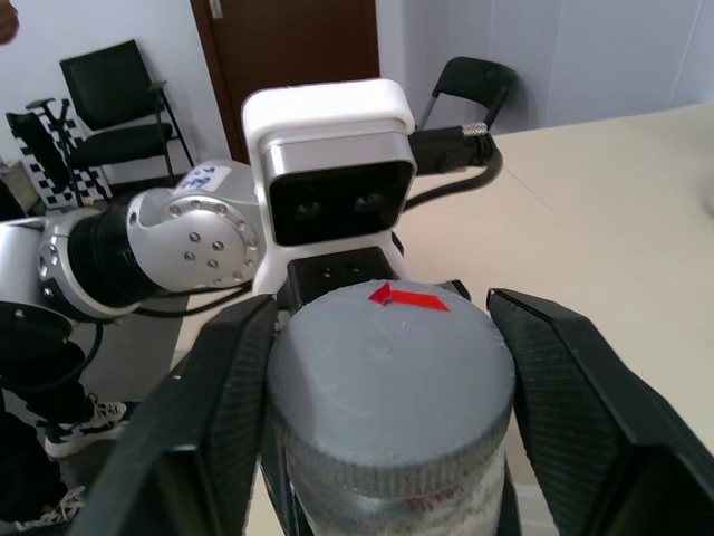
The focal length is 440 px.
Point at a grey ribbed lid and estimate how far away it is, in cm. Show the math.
Location: (391, 395)
Endpoints: (269, 389), (513, 389)
Size in the image = 513 - 269 = 244 px
Actual size ≈ 4.4 cm
Distance = focal length × actual size / size in the image = 440 × 4.4 / 244 = 7.9 cm
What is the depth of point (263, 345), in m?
0.087
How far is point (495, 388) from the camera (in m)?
0.078
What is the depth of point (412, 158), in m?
0.123
